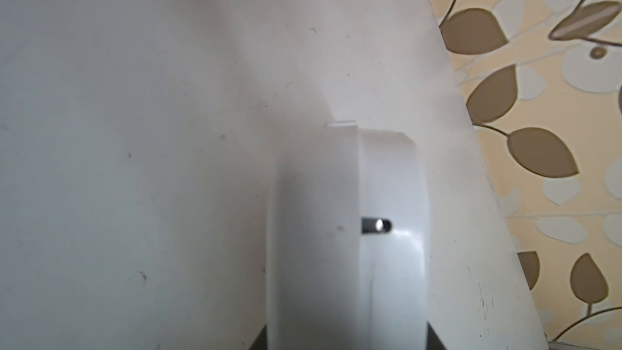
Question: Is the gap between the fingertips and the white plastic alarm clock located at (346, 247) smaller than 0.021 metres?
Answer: Nope.

